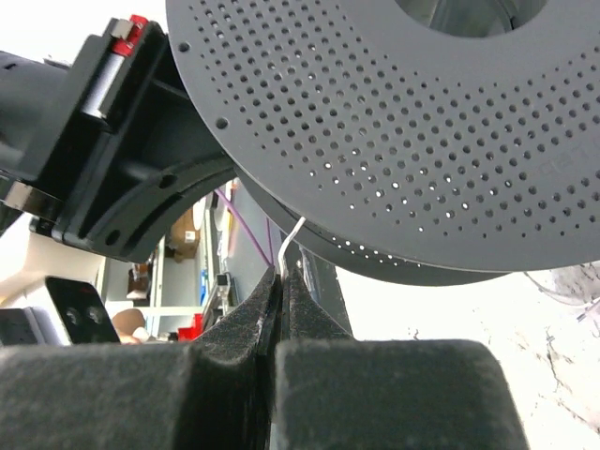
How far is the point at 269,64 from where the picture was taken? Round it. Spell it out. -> eleven centimetres
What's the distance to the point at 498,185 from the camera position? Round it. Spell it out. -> ten centimetres
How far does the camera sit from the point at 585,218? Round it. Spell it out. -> ten centimetres
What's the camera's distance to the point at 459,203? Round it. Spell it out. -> ten centimetres
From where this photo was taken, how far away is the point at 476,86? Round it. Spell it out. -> eleven centimetres
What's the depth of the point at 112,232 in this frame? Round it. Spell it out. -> fifteen centimetres
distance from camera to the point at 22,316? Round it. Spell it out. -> fifteen centimetres
